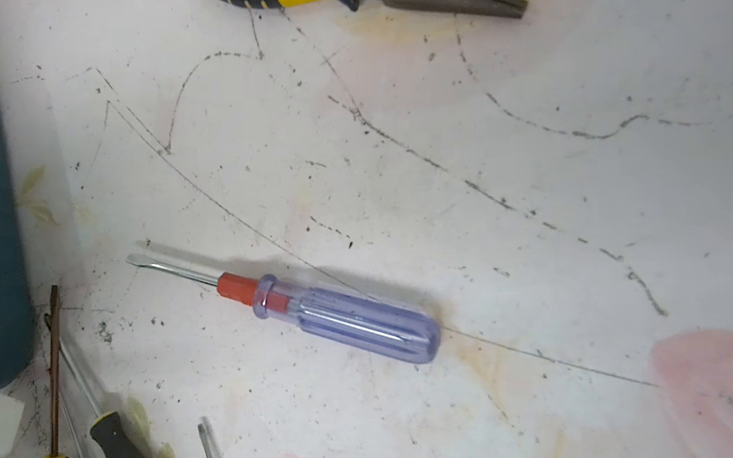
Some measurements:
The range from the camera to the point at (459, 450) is 8.2 inches.
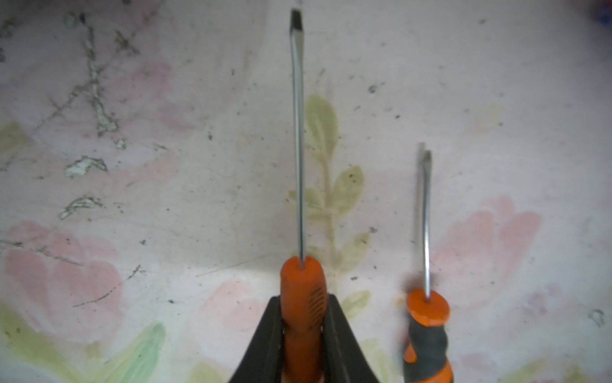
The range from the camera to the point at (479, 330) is 5.4 inches.
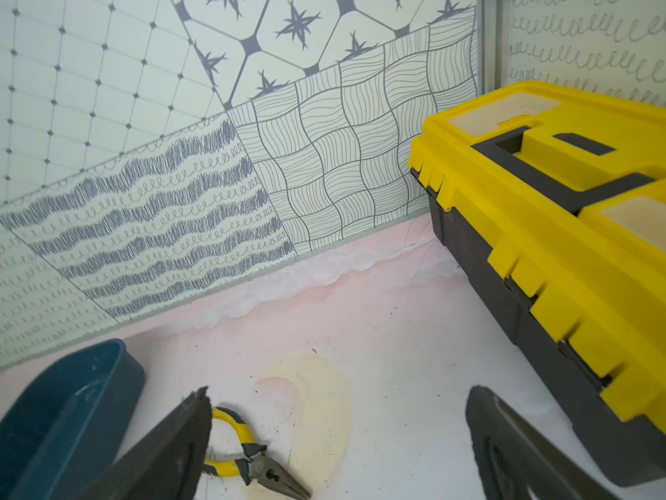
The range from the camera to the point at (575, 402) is 8.8 inches.
